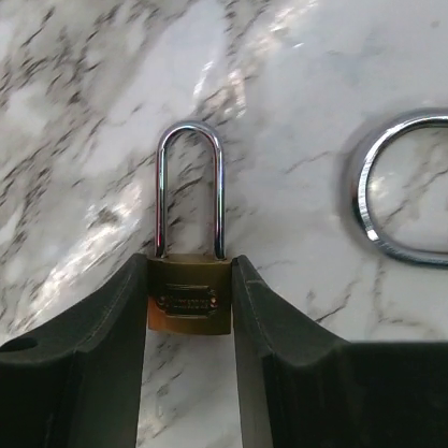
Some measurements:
Give me a length estimate for the brass padlock @ column 190, row 302. No need to be exact. Answer in a sentence.
The true length of the brass padlock @ column 190, row 302, not its pixel size, is 0.07 metres.

How far is the brass padlock @ column 190, row 302 from where the picture was taken? No need to be exact. Answer in a sentence.
The camera depth at the brass padlock @ column 190, row 302 is 0.14 metres.

